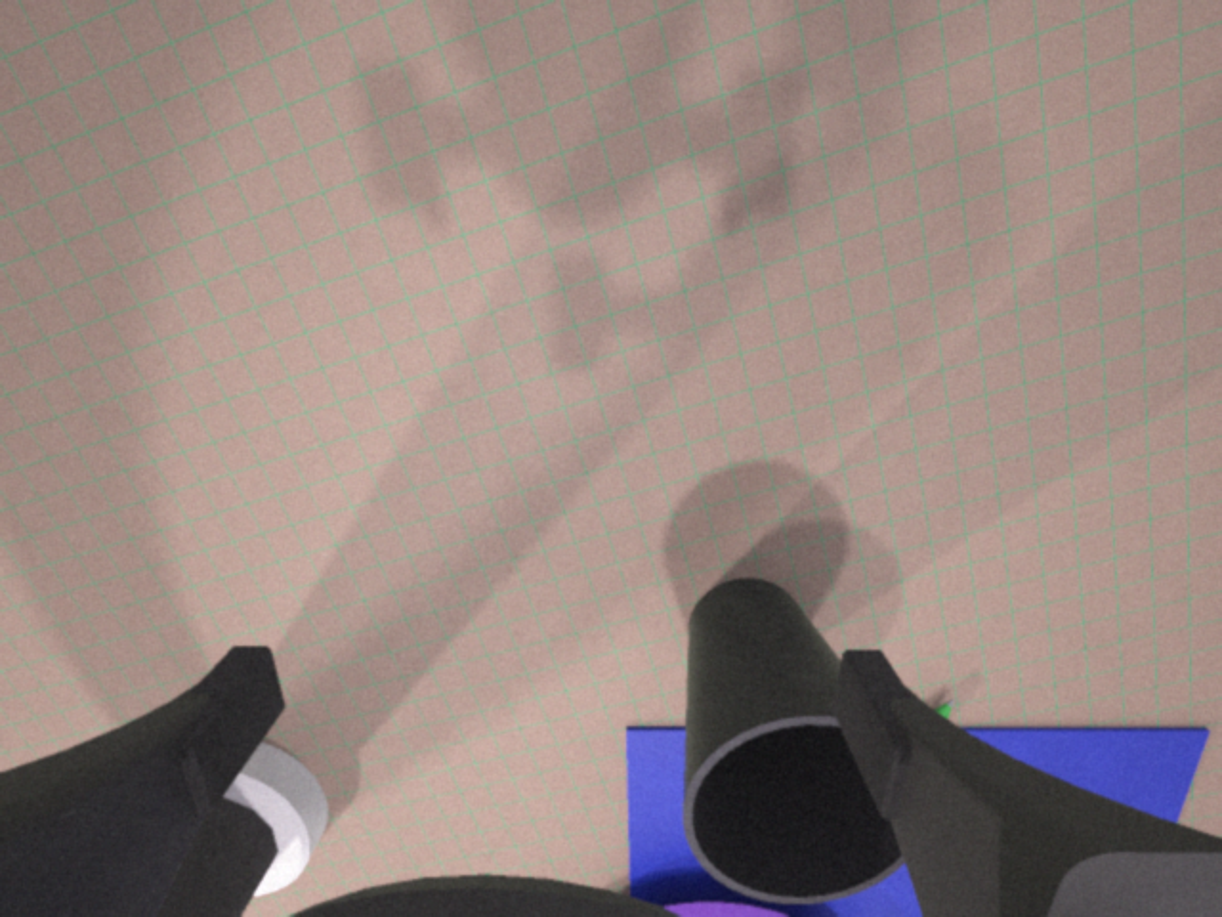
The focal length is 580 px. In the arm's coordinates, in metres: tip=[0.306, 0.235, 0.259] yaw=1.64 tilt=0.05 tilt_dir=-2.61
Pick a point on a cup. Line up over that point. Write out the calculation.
Cup: at (781, 782)
Spot straight below the gripper: (601, 427)
Gap right in the picture ≈ 0.075 m
Gap up in the picture ≈ -0.131 m
Picture right, in the arm's axes = (cos(yaw), sin(yaw)) = (cos(1.64), sin(1.64)) = (-0.069, 0.998)
Picture up, in the arm's axes = (-sin(yaw), cos(yaw)) = (-0.998, -0.069)
Move = gap right × picture right + gap up × picture up = 0.075 × (-0.069, 0.998) + (-0.131) × (-0.998, -0.069) = (0.126, 0.084) m
Target = tip + move = (0.306, 0.235) + (0.126, 0.084) = (0.432, 0.319) m
Distance to move = √(0.126² + 0.084²) = 0.151 m
Lined up before the move (within 0.02 m)? 0.151 ≥ 0.02, so no
